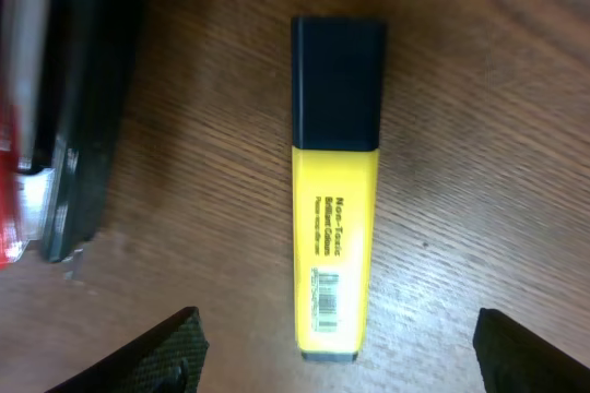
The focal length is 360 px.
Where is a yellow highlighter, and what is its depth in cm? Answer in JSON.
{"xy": [337, 43], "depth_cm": 8.6}
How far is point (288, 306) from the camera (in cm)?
13.6
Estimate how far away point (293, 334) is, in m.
0.14
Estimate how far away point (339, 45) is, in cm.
8.6
